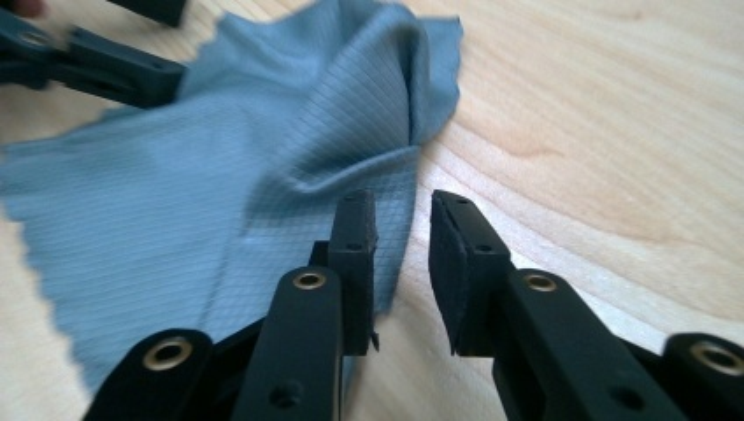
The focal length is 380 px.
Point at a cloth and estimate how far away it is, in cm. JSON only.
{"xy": [264, 149], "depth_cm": 15.6}
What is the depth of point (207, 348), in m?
0.058
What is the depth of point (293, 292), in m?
0.066
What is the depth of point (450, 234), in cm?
8.5
